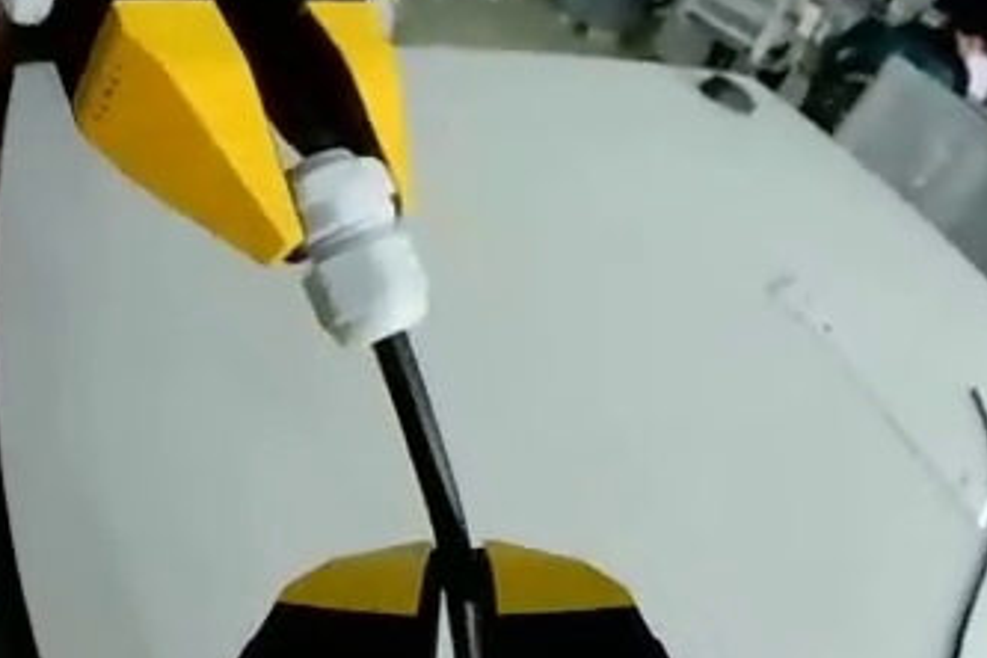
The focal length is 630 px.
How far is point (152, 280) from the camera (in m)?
0.339
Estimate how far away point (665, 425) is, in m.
0.352
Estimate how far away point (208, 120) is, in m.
0.089
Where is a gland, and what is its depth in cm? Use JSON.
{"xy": [354, 256], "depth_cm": 10.1}
